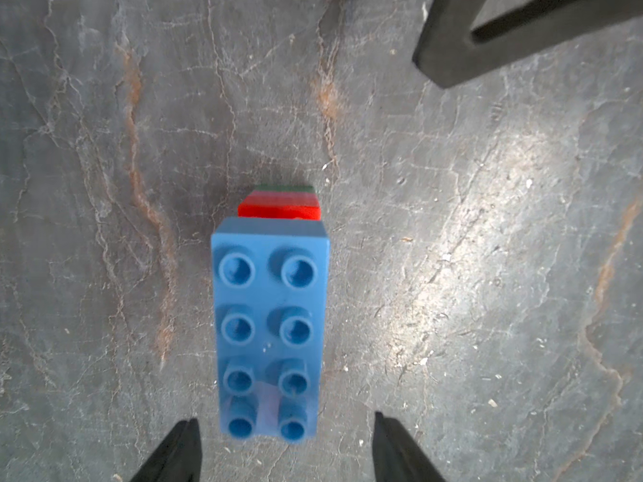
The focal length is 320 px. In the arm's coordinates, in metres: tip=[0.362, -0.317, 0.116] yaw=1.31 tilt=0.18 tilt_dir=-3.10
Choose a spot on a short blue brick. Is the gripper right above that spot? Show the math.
Short blue brick: pixel (268, 252)
Spot straight below the gripper: (282, 433)
Gap right in the image ≈ -0.003 m
Gap up in the image ≈ 0.053 m
Image right, in the arm's axes = (cos(yaw), sin(yaw)) = (cos(1.31), sin(1.31)) = (0.258, 0.966)
Image up, in the arm's axes = (-sin(yaw), cos(yaw)) = (-0.966, 0.258)
Move = gap right × image right + gap up × image up = -0.003 × (0.258, 0.966) + 0.053 × (-0.966, 0.258) = (-0.052, 0.011) m
Target = tip + move = (0.362, -0.317) + (-0.052, 0.011) = (0.310, -0.306) m
Distance to move = √((-0.052)² + 0.011²) = 0.053 m
Lined up (within 0.02 m)? 0.053 ≥ 0.02, so no
